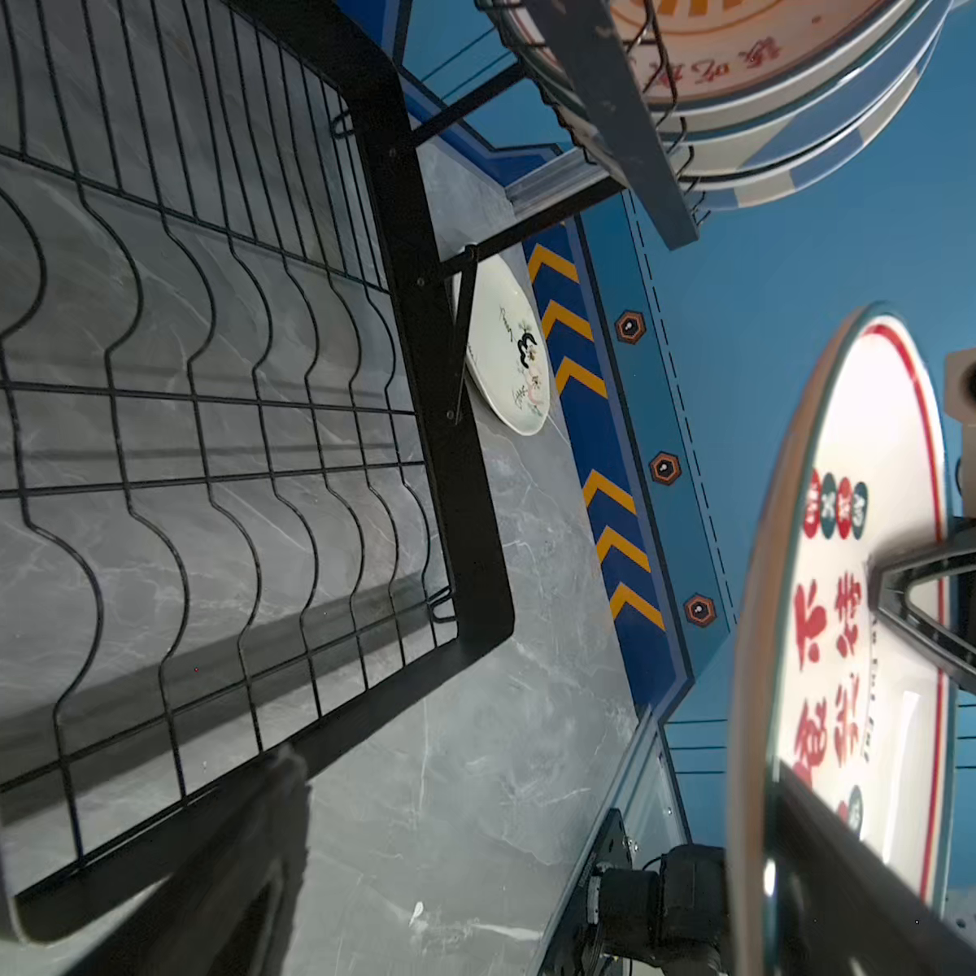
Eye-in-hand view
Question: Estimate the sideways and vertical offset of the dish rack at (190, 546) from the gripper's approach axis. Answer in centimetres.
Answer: Move 16.0 centimetres left and 5.7 centimetres down.

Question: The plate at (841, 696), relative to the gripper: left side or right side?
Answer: Right, judging by the image.

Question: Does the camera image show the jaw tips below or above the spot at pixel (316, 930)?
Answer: In the camera image, the jaw tips are above the spot at pixel (316, 930).

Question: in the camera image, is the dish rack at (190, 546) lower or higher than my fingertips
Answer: The dish rack at (190, 546) is higher in the camera image.

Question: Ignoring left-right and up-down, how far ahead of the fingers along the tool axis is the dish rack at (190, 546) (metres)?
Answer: Approximately 0.162 metres.

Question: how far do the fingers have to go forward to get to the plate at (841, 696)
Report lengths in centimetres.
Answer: About 5.1 centimetres.

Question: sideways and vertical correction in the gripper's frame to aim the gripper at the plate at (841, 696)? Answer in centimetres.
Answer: Move the gripper 9.0 centimetres right and 3.4 centimetres down.

